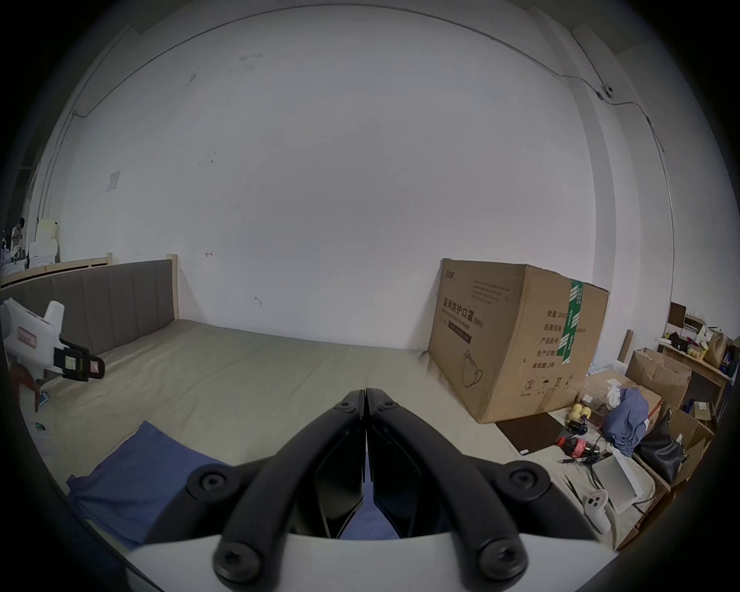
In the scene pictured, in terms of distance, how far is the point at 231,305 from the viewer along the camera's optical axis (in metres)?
1.045

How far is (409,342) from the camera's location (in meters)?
1.149

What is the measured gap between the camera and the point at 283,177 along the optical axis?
3.113ft

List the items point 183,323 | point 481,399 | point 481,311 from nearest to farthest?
1. point 481,399
2. point 481,311
3. point 183,323

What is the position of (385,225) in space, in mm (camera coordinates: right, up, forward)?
(73, 347, 1030)

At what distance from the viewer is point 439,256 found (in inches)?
42.34

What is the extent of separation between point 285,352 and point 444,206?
1.045 m

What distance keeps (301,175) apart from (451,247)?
2.776ft

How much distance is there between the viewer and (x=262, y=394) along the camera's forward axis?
22.83 inches

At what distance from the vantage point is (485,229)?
3.483 ft

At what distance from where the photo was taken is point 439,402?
26.32 inches

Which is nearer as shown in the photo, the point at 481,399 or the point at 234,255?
the point at 481,399

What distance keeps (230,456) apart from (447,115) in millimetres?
1682

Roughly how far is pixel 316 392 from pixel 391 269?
0.669 metres

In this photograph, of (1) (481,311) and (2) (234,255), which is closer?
(1) (481,311)

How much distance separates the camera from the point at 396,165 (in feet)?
3.196

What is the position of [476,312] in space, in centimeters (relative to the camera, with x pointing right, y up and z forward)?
(37.4, -5.5, 71.2)

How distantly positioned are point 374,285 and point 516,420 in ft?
2.798

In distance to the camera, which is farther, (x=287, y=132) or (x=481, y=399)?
(x=287, y=132)

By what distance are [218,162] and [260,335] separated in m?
1.010

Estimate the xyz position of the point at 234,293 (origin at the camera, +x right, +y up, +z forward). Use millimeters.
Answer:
(-728, 16, 1037)

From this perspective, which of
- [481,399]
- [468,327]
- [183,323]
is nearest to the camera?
[481,399]

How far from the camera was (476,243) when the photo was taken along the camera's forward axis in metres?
1.075
